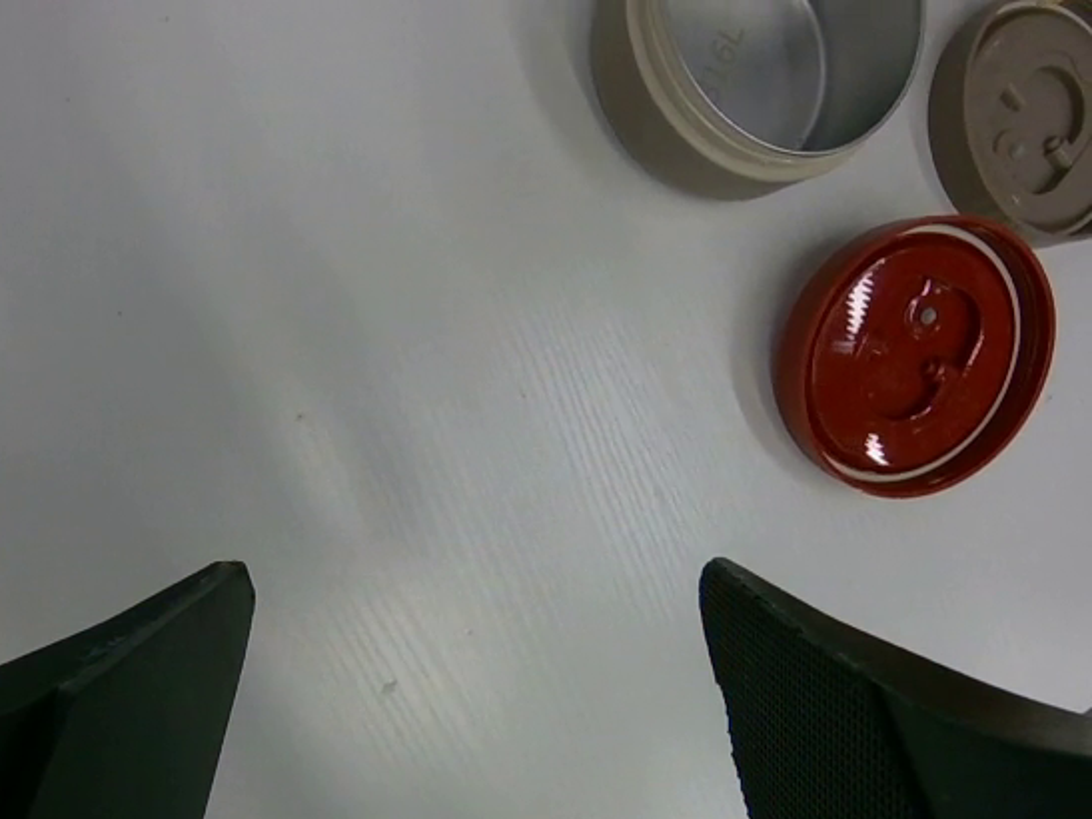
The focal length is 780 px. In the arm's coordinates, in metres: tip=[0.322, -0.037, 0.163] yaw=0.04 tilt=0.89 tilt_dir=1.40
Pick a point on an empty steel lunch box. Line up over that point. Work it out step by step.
Empty steel lunch box: at (653, 102)
Spot straight below the gripper: (376, 531)
Gap right in the picture ≈ 0.092 m
Gap up in the picture ≈ 0.149 m
Picture right, in the arm's axes = (cos(yaw), sin(yaw)) = (cos(0.04), sin(0.04)) = (0.999, 0.040)
Picture up, in the arm's axes = (-sin(yaw), cos(yaw)) = (-0.040, 0.999)
Move = gap right × picture right + gap up × picture up = 0.092 × (0.999, 0.040) + 0.149 × (-0.040, 0.999) = (0.086, 0.153) m
Target = tip + move = (0.322, -0.037) + (0.086, 0.153) = (0.408, 0.116) m
Distance to move = √(0.086² + 0.153²) = 0.176 m
Lined up to begin with (within 0.02 m)? 0.176 ≥ 0.02, so no
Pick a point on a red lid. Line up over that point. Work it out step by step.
Red lid: at (917, 354)
Spot straight below the gripper: (376, 531)
Gap right in the picture ≈ 0.231 m
Gap up in the picture ≈ 0.071 m
Picture right, in the arm's axes = (cos(yaw), sin(yaw)) = (cos(0.04), sin(0.04)) = (0.999, 0.040)
Picture up, in the arm's axes = (-sin(yaw), cos(yaw)) = (-0.040, 0.999)
Move = gap right × picture right + gap up × picture up = 0.231 × (0.999, 0.040) + 0.071 × (-0.040, 0.999) = (0.228, 0.080) m
Target = tip + move = (0.322, -0.037) + (0.228, 0.080) = (0.550, 0.043) m
Distance to move = √(0.228² + 0.080²) = 0.242 m
Lined up to begin with (within 0.02 m)? 0.242 ≥ 0.02, so no
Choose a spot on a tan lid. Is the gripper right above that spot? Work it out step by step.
Tan lid: at (1023, 120)
Spot straight below the gripper: (376, 531)
Gap right in the picture ≈ 0.300 m
Gap up in the picture ≈ 0.182 m
Picture right, in the arm's axes = (cos(yaw), sin(yaw)) = (cos(0.04), sin(0.04)) = (0.999, 0.040)
Picture up, in the arm's axes = (-sin(yaw), cos(yaw)) = (-0.040, 0.999)
Move = gap right × picture right + gap up × picture up = 0.300 × (0.999, 0.040) + 0.182 × (-0.040, 0.999) = (0.292, 0.194) m
Target = tip + move = (0.322, -0.037) + (0.292, 0.194) = (0.614, 0.157) m
Distance to move = √(0.292² + 0.194²) = 0.351 m
Lined up (within 0.02 m)? 0.351 ≥ 0.02, so no
